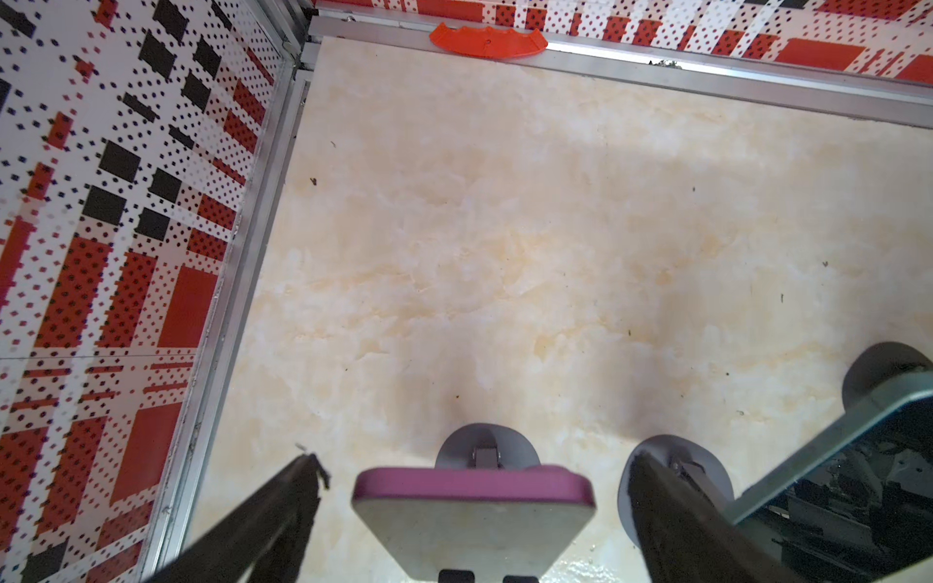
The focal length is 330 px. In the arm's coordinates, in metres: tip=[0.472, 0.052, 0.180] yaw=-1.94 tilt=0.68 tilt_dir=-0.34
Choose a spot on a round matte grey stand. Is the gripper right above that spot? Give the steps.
Round matte grey stand: pixel (481, 444)
Spot straight below the gripper: (470, 477)
Error right in the picture ≈ 0.006 m
Error up in the picture ≈ -0.027 m (as if seen from straight overhead; perspective puts the point's pixel above the landing spot)
Picture right, in the arm's axes = (cos(yaw), sin(yaw)) = (cos(-1.94), sin(-1.94)) = (-0.361, -0.933)
Picture up, in the arm's axes = (-sin(yaw), cos(yaw)) = (0.933, -0.361)
Move = error right × picture right + error up × picture up = 0.006 × (-0.361, -0.933) + (-0.027) × (0.933, -0.361) = (-0.027, 0.004) m
Target = tip + move = (0.472, 0.052) + (-0.027, 0.004) = (0.445, 0.056) m
Distance to move = √((-0.027)² + 0.004²) = 0.027 m
Lined up (within 0.02 m)? 0.027 ≥ 0.02, so no
